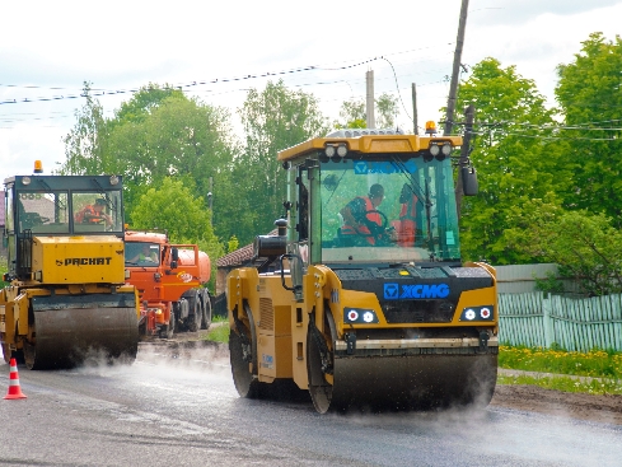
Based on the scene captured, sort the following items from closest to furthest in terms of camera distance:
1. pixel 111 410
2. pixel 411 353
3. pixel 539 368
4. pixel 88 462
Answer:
pixel 88 462 → pixel 411 353 → pixel 111 410 → pixel 539 368

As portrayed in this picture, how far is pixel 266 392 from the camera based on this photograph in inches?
548

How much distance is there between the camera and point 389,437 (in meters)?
9.94

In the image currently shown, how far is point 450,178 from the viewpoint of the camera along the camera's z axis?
39.0 ft

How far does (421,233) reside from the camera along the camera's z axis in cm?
1168

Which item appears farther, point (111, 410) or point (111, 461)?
point (111, 410)

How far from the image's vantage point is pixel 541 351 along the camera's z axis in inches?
886

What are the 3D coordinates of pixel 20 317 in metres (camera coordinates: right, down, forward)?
(-4.92, 1.42, 18.83)

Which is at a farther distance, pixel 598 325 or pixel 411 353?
pixel 598 325

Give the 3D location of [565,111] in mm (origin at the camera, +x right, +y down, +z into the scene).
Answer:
(10132, -4867, 45003)

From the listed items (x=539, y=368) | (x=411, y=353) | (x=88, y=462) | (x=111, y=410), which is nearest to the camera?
(x=88, y=462)

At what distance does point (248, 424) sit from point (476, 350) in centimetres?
238

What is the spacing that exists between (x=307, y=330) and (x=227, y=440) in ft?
6.29

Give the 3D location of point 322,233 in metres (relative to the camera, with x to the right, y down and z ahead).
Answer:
(0.12, 0.00, 11.60)

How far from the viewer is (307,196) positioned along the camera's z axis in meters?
11.9

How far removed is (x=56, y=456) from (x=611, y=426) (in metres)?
5.11

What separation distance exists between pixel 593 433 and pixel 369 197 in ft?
10.8

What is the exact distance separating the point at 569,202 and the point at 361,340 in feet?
115

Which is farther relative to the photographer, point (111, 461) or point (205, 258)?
point (205, 258)

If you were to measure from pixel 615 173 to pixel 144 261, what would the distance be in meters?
21.6

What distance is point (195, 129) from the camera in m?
79.4

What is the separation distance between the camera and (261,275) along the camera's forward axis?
13456mm

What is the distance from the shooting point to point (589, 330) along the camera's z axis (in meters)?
22.5
